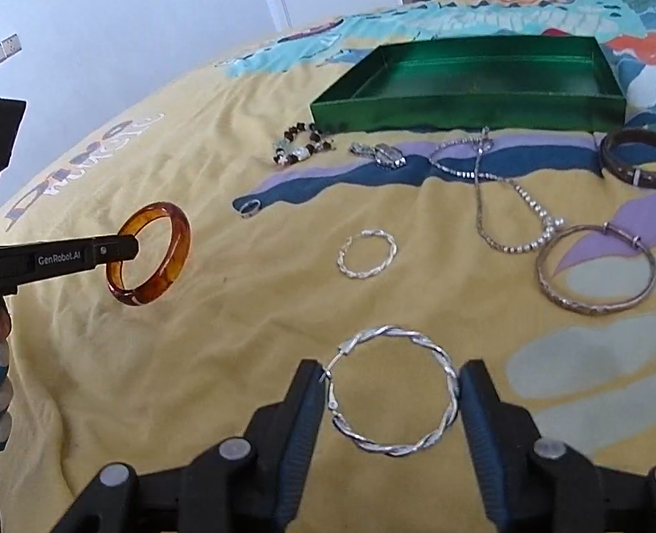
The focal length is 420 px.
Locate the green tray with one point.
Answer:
(467, 89)

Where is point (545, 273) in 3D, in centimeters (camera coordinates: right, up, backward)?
(11.7, -0.4, -20.2)

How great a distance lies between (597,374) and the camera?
0.486 feet

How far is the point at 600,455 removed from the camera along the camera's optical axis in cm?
12.4

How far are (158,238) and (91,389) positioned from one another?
6.60 inches

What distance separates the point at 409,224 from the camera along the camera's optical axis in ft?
0.89

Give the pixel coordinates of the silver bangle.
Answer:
[596, 271]

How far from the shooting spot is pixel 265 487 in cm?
7.0

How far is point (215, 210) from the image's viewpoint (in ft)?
1.25

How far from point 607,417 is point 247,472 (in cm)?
14.3

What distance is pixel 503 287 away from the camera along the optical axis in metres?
0.21

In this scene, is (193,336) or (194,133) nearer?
(193,336)

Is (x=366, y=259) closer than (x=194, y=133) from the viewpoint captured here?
Yes

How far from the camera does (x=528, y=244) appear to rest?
0.721 ft

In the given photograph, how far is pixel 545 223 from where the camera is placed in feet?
0.75

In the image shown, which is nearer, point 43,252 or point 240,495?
point 240,495

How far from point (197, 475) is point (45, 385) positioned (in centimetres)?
29.6

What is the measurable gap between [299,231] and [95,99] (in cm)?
189.5

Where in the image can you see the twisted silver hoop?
(396,390)

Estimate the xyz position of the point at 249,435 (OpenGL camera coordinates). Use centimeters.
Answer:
(-1.8, -3.7, -8.5)
